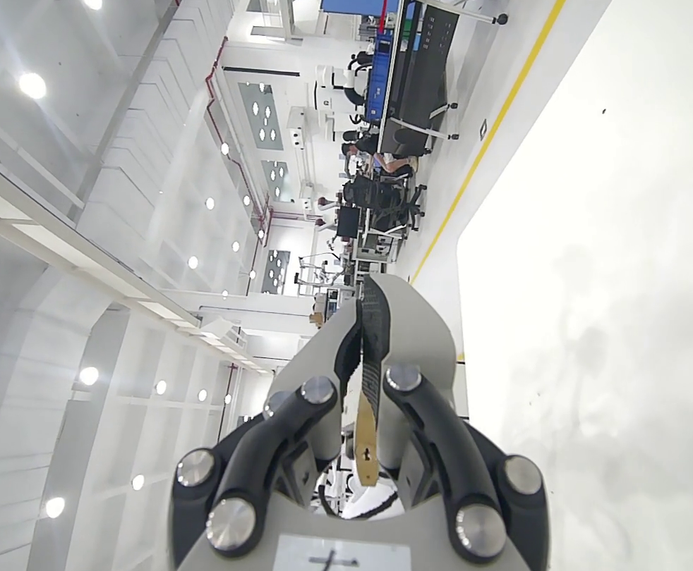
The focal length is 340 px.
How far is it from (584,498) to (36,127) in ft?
13.089

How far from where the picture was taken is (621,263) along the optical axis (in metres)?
0.286

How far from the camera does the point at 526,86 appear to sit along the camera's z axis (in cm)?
185.7

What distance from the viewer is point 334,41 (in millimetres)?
4740

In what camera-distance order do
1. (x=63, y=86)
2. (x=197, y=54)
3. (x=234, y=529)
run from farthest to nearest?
(x=197, y=54)
(x=63, y=86)
(x=234, y=529)

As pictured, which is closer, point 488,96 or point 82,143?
point 488,96

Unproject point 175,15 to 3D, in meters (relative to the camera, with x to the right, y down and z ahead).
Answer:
(-1.952, -3.117, 3.733)

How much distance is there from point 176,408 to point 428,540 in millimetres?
5702

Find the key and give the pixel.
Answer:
(368,445)

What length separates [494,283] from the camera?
53.2 cm

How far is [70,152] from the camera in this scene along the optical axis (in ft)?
9.874

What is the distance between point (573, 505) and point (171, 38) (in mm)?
4989

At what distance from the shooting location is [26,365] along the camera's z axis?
266.8cm

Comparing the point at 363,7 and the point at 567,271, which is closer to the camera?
the point at 567,271

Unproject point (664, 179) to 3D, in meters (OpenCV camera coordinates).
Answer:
(0.241, -0.081, 0.247)

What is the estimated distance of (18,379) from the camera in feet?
8.556

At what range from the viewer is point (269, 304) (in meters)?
5.006

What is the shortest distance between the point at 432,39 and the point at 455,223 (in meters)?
1.403
